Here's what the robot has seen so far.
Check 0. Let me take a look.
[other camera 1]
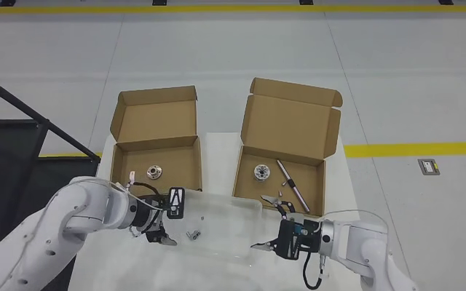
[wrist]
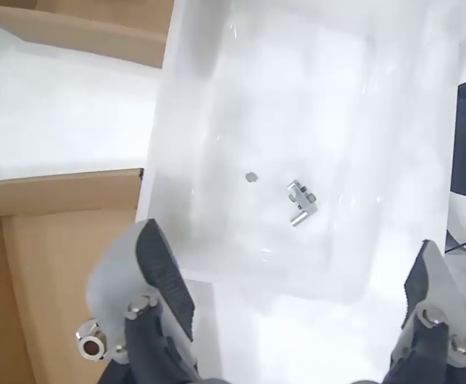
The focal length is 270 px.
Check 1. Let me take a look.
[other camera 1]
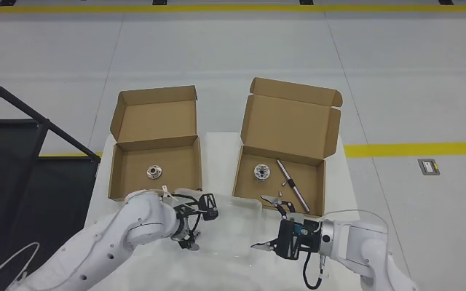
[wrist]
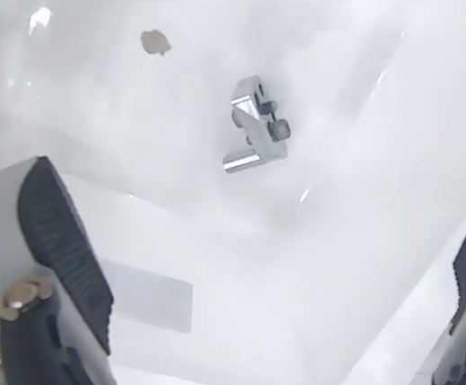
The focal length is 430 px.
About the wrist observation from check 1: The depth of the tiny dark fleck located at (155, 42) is 0.203 meters.
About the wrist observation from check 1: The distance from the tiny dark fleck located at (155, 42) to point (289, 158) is 0.094 meters.
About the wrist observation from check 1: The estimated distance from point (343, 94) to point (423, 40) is 0.047 meters.
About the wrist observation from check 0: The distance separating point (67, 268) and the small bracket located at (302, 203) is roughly 0.288 meters.
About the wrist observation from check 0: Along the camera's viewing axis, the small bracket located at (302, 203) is 0.308 meters out.
